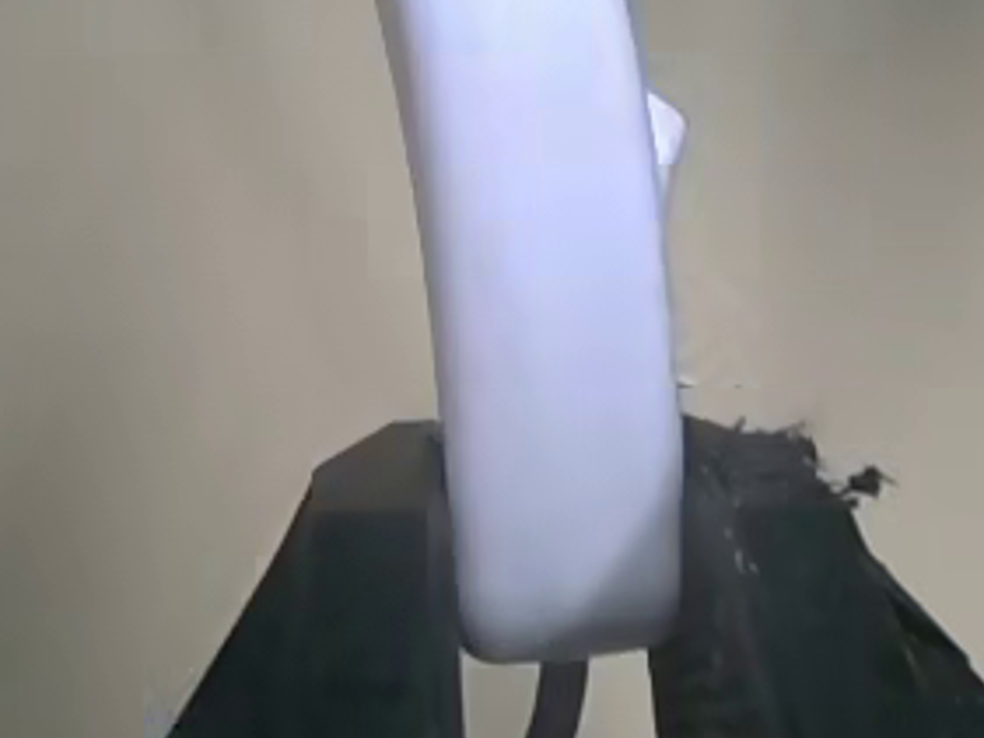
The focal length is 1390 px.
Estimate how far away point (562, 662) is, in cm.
8.5
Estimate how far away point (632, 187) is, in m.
0.082
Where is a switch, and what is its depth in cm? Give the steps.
Pixel: (527, 229)
Edge pixels: (418, 220), (657, 186)
Span in pixels = √((657 - 418)² + (220 - 186)²) = 241 px
Real span ≈ 1.4 cm
Depth = focal length × real span / span in pixels = 1390 × 1.4 / 241 = 8.1 cm
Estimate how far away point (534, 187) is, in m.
0.081
